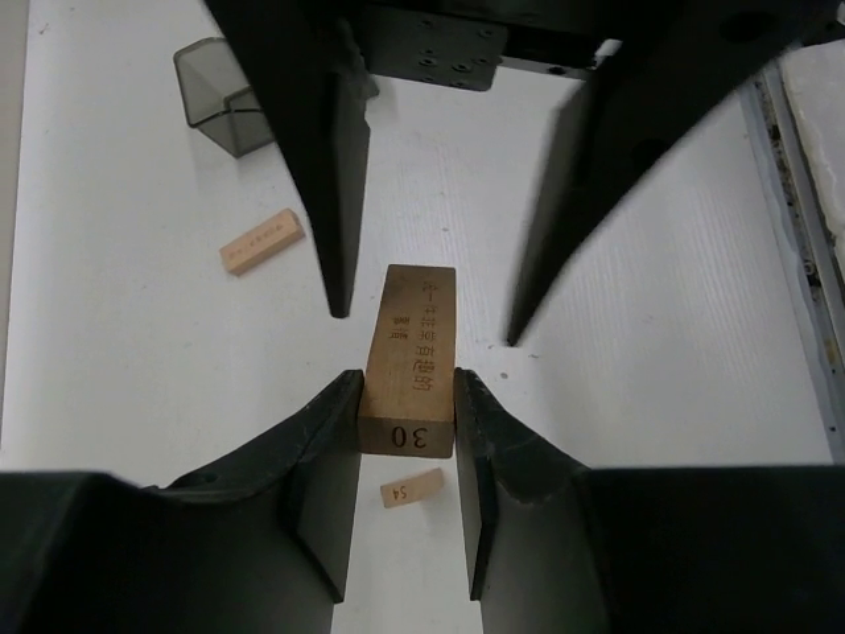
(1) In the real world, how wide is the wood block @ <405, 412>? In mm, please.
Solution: roughly 24 mm
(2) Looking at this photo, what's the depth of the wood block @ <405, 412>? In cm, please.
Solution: roughly 13.1 cm
